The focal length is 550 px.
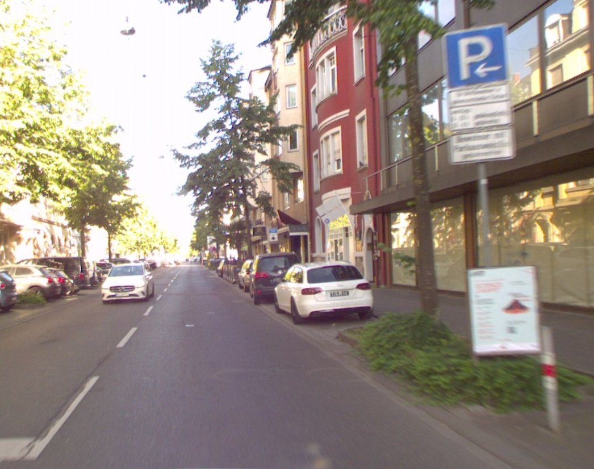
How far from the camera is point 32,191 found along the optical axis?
2014cm

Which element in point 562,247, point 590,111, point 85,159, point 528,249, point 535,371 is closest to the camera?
point 535,371

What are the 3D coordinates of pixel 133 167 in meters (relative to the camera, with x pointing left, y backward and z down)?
(12.48, -39.95, -5.01)

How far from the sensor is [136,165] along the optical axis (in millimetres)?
40218

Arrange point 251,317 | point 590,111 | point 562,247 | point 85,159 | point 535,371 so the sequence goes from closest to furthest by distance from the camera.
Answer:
1. point 535,371
2. point 590,111
3. point 562,247
4. point 251,317
5. point 85,159

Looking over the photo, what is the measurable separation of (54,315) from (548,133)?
44.9ft

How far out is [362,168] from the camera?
24.0m

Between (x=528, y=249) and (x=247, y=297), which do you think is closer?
(x=528, y=249)

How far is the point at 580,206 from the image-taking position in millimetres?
11727

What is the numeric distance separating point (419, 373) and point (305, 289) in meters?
6.03

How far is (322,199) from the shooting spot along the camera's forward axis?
1128 inches

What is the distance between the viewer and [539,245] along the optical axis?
12929 mm

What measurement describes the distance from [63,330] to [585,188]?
1116 centimetres

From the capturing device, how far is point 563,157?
1071cm

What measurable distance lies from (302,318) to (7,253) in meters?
29.1

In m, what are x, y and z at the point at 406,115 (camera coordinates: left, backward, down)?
(-1.47, -8.54, -1.69)

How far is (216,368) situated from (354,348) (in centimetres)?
210

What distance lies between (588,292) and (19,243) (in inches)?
1442

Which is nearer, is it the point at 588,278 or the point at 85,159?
the point at 588,278

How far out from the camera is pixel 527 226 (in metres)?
13.3

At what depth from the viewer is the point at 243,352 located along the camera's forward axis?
887cm

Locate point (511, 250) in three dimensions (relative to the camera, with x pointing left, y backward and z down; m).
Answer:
(-4.74, -13.93, 0.40)
